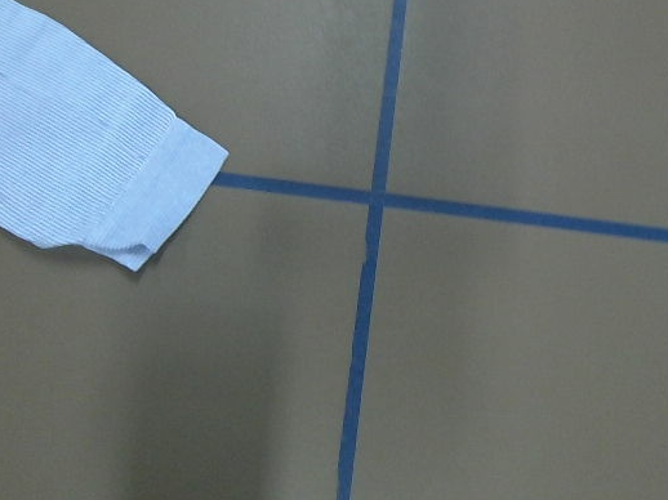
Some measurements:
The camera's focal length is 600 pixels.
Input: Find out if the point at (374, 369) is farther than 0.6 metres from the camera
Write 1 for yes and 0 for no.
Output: 0
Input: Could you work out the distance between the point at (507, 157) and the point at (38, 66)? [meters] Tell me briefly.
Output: Roughly 0.334 metres in a straight line.
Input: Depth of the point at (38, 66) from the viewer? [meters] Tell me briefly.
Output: Somewhere near 0.423 metres.
